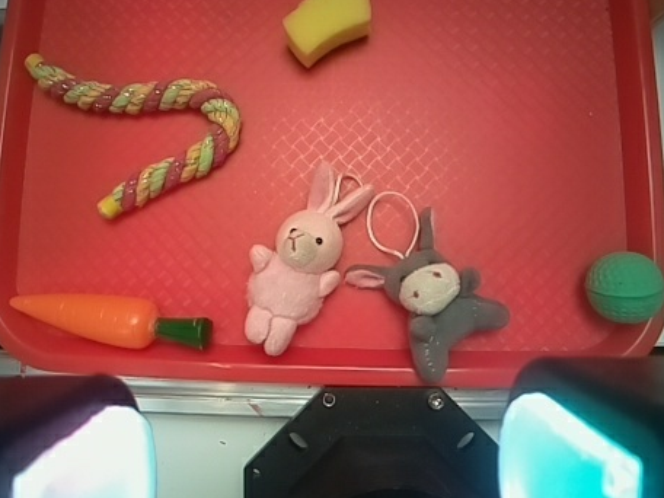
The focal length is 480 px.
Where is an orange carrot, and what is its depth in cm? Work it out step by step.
Position in the image: (109, 319)
Endpoints: (109, 344), (112, 296)
Apparent size = sqrt((112 - 109)^2 + (344 - 296)^2) = 48 px
Physical size ≈ 2.7 cm
Depth = focal length * physical size / apparent size = 480 * 2.7 / 48 = 27.0 cm
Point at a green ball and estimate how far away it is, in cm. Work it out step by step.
Position in the image: (626, 286)
Endpoints: (626, 252), (626, 323)
Apparent size = 323 - 252 = 71 px
Physical size ≈ 3.9 cm
Depth = focal length * physical size / apparent size = 480 * 3.9 / 71 = 26.4 cm
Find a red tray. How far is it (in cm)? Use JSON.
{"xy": [524, 93], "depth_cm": 29.1}
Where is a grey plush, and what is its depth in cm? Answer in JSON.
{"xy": [431, 291], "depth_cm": 24.6}
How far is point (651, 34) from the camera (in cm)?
28.0
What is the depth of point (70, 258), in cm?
29.3
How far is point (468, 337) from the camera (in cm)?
27.3
